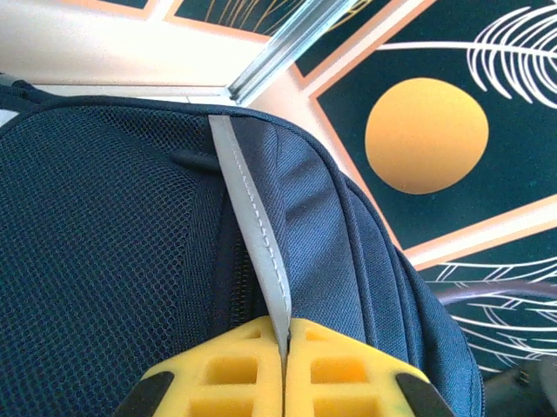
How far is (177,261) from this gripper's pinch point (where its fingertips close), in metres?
0.037

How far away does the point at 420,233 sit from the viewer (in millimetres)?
571

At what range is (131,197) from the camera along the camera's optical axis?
110 mm

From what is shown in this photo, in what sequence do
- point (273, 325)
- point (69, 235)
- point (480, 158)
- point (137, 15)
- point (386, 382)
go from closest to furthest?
1. point (386, 382)
2. point (273, 325)
3. point (69, 235)
4. point (137, 15)
5. point (480, 158)

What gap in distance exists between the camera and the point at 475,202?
512mm

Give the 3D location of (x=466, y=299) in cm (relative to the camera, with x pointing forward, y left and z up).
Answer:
(55.7, -30.8, -14.5)

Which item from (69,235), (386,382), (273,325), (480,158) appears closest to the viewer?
(386,382)

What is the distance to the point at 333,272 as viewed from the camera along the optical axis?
12.0cm

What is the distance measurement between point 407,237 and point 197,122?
21.10 inches

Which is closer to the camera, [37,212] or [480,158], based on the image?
[37,212]

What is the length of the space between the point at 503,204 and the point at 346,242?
18.56 inches

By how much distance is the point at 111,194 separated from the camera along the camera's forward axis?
0.110 meters

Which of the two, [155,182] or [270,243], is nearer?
[270,243]

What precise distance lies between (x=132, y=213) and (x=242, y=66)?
0.569 metres

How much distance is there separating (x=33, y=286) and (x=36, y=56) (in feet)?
1.221

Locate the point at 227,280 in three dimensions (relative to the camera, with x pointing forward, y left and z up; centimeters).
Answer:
(10.0, 1.4, -2.0)

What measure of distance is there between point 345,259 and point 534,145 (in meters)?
0.468

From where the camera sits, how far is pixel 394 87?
53.2cm

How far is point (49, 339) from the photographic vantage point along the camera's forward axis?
0.299 feet

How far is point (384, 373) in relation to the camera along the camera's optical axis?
64mm

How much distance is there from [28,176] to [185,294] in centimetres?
6.5

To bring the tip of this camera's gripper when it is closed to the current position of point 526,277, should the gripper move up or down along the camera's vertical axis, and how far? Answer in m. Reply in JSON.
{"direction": "down", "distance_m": 0.064}

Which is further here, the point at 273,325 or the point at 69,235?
the point at 69,235

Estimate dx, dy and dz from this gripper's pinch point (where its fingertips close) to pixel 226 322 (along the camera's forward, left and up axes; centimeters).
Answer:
(0.1, 1.5, 0.3)

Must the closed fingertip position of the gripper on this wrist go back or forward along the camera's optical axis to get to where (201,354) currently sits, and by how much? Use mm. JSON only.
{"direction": "back", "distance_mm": 23}

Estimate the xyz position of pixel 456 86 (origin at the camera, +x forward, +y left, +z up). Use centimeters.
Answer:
(48.5, -25.5, 17.7)

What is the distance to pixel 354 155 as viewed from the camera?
59.9 centimetres
